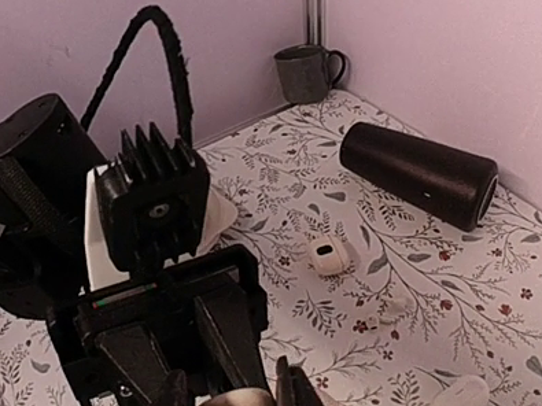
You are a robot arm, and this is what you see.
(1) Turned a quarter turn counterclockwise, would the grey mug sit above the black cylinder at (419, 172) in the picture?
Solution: No.
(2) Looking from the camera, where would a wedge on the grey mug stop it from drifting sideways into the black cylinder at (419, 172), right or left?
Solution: Right.
